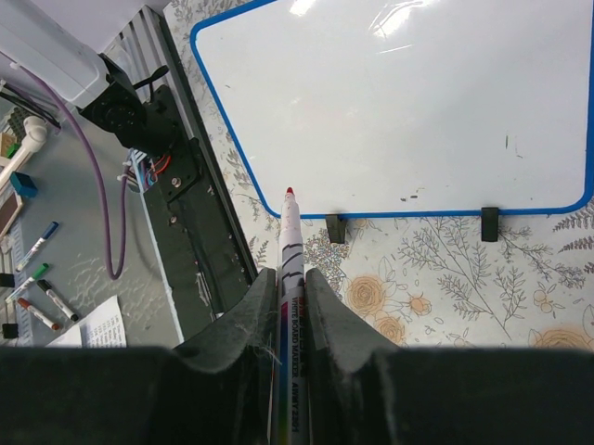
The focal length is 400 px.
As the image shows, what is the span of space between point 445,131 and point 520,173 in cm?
6.6

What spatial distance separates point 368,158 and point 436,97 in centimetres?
8.0

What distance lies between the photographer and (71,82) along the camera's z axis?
456mm

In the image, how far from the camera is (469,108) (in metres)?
0.294

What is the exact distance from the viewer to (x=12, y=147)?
840 mm

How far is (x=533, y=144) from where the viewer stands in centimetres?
29.0

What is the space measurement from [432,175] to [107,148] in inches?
22.90

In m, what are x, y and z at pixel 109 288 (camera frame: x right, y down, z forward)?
(-0.288, 0.102, 0.612)

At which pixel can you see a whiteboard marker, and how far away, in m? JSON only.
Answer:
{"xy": [290, 233], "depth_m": 0.158}

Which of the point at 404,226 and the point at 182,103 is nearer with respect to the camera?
the point at 404,226

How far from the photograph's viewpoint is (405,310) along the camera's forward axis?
0.384m

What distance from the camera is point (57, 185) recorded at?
764 millimetres

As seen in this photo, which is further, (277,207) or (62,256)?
(62,256)

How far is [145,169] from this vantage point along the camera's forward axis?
2.063ft

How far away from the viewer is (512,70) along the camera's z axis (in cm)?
26.6

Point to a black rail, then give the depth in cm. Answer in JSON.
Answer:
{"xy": [193, 213], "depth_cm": 55.4}

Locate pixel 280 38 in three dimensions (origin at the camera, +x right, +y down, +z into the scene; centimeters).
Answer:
(-1.3, -14.6, 31.8)

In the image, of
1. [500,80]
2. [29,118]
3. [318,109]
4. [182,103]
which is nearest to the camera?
[500,80]

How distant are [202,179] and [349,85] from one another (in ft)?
0.983
